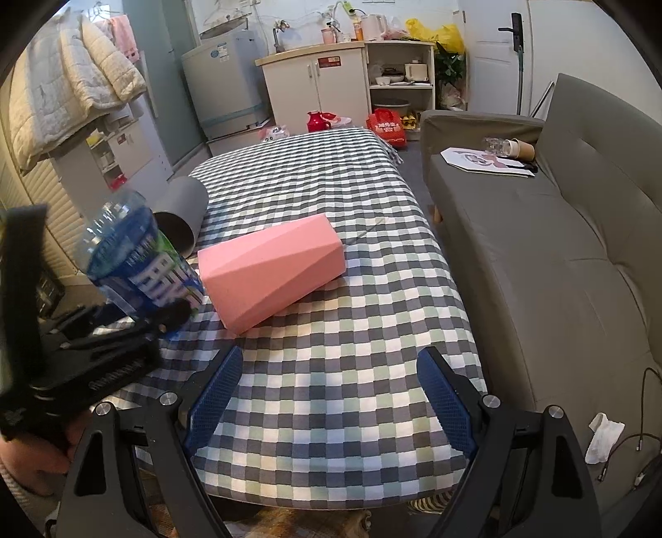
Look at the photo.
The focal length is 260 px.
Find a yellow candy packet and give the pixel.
Not visible.
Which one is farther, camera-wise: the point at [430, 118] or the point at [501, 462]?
The point at [430, 118].
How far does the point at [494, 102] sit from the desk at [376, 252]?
1.704m.
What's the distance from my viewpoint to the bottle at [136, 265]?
0.128m.
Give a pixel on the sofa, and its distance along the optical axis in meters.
[538, 256], 0.431m
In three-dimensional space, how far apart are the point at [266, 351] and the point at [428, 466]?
0.132m.
